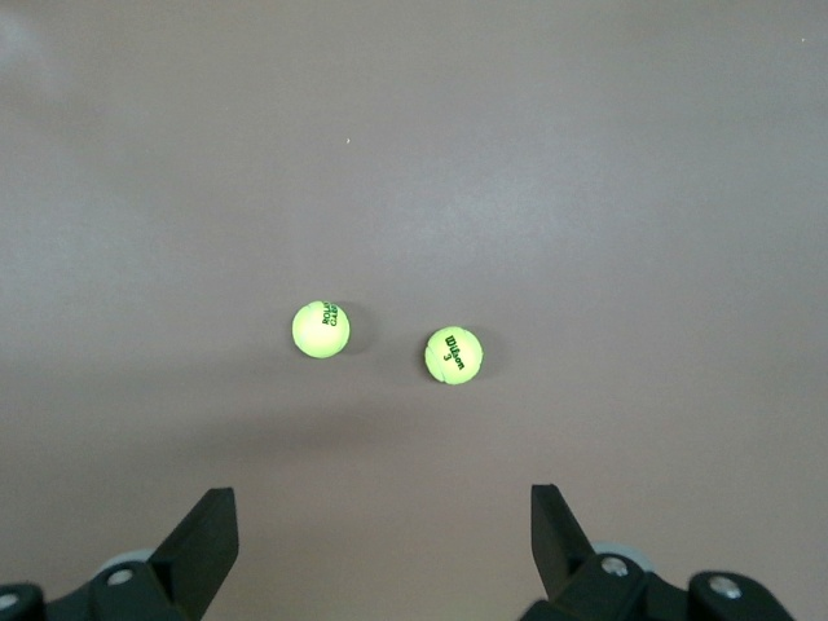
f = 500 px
<question>How far ahead, along the approach direction, is the yellow-green tennis ball at x=320, y=322 from the gripper fingers in millimetres? Roughly is fine. Use a full sentence.</question>
<answer>The remaining forward travel before the fingers are even with the yellow-green tennis ball at x=320, y=322 is 409 millimeters.</answer>
<question>What side-to-side motion aligns the claw with the yellow-green tennis ball at x=320, y=322 in millimetres? Roughly is fine. Use a full sentence.</question>
<answer>The left/right gap between the gripper fingers and the yellow-green tennis ball at x=320, y=322 measures 95 millimeters left.</answer>
